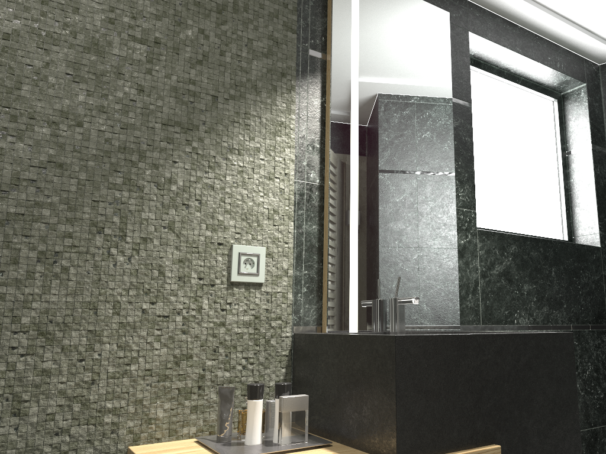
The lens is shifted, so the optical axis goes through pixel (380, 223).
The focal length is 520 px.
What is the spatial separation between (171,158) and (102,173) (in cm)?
22

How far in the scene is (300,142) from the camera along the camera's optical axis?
2.04m

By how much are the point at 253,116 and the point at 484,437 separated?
4.45ft

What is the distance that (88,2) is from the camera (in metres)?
1.66

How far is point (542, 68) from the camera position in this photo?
3.16 metres

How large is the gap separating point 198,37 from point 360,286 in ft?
3.59

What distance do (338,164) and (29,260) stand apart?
108 centimetres

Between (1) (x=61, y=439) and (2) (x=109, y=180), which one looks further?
(2) (x=109, y=180)

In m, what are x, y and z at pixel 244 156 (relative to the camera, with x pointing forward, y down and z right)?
(1.89, -0.24, -0.50)

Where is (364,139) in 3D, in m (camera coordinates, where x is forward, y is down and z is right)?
(2.16, -0.35, -0.07)

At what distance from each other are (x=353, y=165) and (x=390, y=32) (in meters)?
0.69

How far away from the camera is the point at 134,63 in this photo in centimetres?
171

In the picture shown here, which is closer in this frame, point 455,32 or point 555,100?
point 455,32

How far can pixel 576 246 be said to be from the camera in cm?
300

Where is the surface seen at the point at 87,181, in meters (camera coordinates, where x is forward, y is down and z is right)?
(1.57, -0.13, -0.89)

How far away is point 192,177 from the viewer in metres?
1.76

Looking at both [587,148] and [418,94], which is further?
[587,148]

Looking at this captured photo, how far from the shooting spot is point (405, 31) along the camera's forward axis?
7.89ft

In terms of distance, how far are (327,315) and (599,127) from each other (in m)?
2.36

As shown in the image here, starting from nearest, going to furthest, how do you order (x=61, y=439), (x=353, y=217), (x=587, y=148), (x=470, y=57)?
(x=61, y=439) < (x=353, y=217) < (x=470, y=57) < (x=587, y=148)

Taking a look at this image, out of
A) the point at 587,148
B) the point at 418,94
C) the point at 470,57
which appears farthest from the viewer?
the point at 587,148

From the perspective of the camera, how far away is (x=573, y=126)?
340 centimetres

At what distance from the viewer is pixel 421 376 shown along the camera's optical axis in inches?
56.0
